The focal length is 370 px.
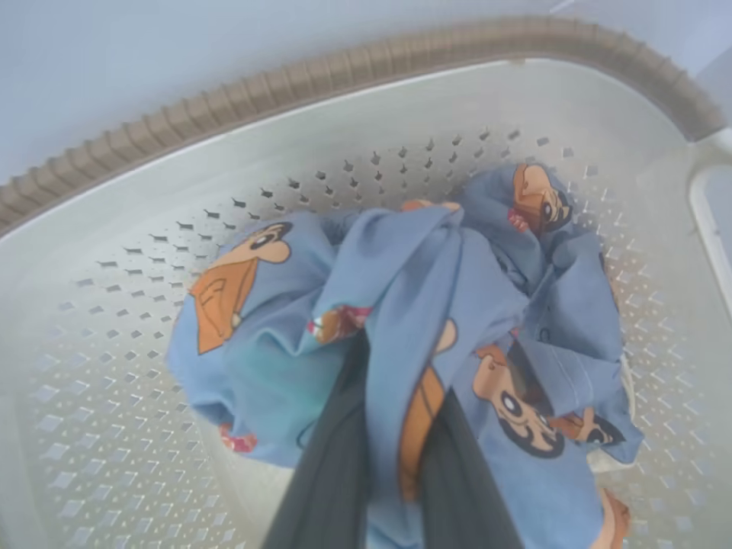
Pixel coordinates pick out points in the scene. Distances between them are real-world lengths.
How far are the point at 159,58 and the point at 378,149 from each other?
0.08 metres

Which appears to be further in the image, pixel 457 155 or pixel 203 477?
pixel 203 477

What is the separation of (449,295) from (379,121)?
0.10 meters

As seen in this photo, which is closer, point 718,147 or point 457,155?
point 718,147

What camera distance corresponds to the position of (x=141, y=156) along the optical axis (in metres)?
0.14

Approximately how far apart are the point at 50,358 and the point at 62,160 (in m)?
0.09

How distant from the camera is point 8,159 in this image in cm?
14.1

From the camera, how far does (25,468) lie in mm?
155

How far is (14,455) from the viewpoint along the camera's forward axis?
0.15 m

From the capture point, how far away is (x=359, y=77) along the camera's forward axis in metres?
0.13

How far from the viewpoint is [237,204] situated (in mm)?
174

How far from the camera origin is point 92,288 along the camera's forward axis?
179 mm

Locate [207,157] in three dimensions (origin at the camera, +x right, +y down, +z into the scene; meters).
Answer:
(-0.057, -0.042, 0.143)

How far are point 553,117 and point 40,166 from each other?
18.8 centimetres

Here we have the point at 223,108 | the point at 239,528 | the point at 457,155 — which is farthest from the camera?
the point at 239,528

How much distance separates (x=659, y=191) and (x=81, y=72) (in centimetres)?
19.1

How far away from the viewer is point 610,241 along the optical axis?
0.508 feet

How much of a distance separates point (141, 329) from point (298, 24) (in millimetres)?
178

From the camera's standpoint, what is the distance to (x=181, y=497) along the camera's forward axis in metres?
0.21

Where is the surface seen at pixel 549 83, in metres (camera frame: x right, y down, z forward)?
(0.065, -0.068, 0.129)

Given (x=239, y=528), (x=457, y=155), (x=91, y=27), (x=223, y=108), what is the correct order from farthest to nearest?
(x=239, y=528) → (x=457, y=155) → (x=223, y=108) → (x=91, y=27)

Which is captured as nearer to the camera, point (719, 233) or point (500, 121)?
point (719, 233)

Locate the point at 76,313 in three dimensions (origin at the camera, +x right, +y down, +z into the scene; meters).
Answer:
(-0.131, 0.018, 0.179)
